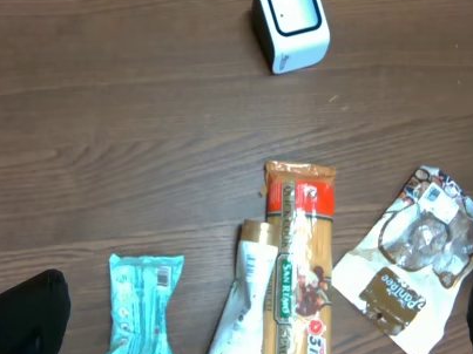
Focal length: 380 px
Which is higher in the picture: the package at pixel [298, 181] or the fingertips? the package at pixel [298, 181]
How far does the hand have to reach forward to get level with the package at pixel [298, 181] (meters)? 0.369 m
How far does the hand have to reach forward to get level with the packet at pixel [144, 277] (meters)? 0.258 m
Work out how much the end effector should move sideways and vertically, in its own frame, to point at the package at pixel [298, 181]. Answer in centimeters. 4.8 cm to the right, 17.9 cm down
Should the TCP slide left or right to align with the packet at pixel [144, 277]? left
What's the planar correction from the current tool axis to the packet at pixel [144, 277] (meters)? 0.133 m to the left, 0.242 m down
